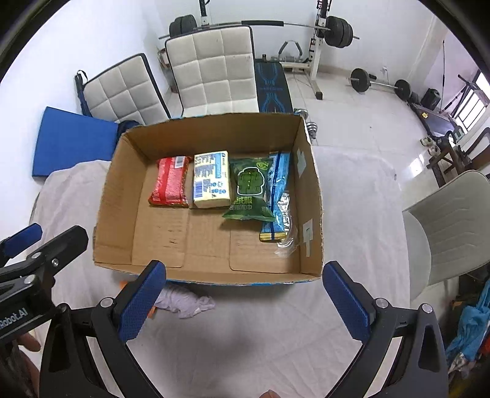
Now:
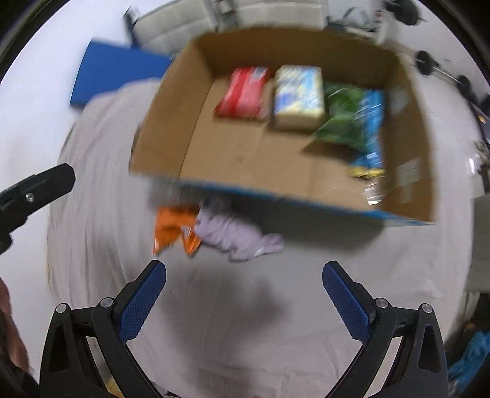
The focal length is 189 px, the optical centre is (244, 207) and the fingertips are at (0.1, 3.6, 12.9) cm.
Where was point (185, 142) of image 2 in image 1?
[131, 232]
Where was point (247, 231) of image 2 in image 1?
[185, 297]
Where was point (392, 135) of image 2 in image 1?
[297, 195]
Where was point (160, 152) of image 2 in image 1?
[113, 244]
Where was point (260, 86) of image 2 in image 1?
[182, 173]
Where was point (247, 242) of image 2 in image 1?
[186, 305]
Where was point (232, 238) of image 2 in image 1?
[175, 304]
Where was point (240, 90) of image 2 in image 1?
[166, 180]
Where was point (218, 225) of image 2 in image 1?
[164, 295]
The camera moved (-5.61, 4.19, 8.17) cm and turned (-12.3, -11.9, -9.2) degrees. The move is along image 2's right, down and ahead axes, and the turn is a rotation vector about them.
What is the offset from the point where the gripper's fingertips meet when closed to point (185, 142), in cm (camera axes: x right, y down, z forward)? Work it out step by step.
In image 1: (131, 232)
Lens distortion: too large to triangulate
Estimated depth ≈ 28.0 cm
Right of the camera ≈ -9.5 cm
Down from the camera ≈ -10.4 cm
Offset = (right, down, depth) − fingertips = (-9.5, -10.4, 28.0) − (0.1, 3.6, 12.9) = (-9.6, -14.0, 15.1) cm
Between the fingers? no
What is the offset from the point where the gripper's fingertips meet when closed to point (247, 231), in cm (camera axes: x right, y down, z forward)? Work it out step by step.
In image 1: (185, 297)
Lens distortion: too large to triangulate
Estimated depth ≈ 22.3 cm
Right of the camera = (x − centre x) × depth / focal length = (247 − 244) × 22.3 / 189 = 0.4 cm
Down from the camera = (y − centre y) × depth / focal length = (231 − 207) × 22.3 / 189 = 2.8 cm
Offset = (right, down, depth) − fingertips = (0.4, 2.8, 22.3) − (0.1, 3.6, 12.9) = (0.3, -0.8, 9.4) cm
Between the fingers? no
